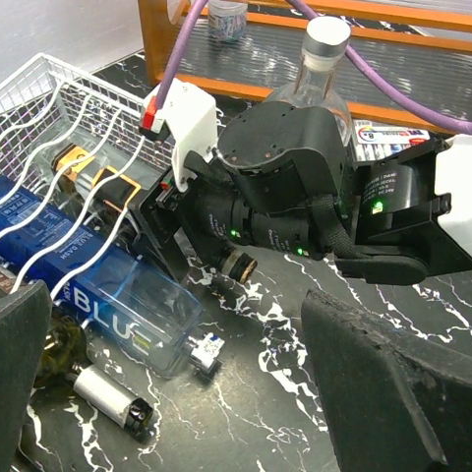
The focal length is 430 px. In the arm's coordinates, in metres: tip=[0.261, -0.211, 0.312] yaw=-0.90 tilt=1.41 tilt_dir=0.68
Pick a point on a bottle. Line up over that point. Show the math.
Bottle: at (121, 295)
Where the gripper would land: (185, 418)
Error right in the image ≈ -0.058 m
Error up in the image ≈ 0.096 m
Image right, in the arm's axes = (cos(yaw), sin(yaw)) = (cos(-0.90), sin(-0.90)) = (0.622, -0.783)
Image up, in the arm's axes = (-sin(yaw), cos(yaw)) = (0.783, 0.622)
Move = error right · image right + error up · image up = -0.058 · (0.622, -0.783) + 0.096 · (0.783, 0.622) = (0.039, 0.105) m
Goal = tip + move = (0.261, -0.211) + (0.039, 0.105) = (0.300, -0.106) m
Length of the move = √(0.039² + 0.105²) = 0.112 m
Lined up to begin with (within 0.02 m)? 0.112 ≥ 0.02, so no
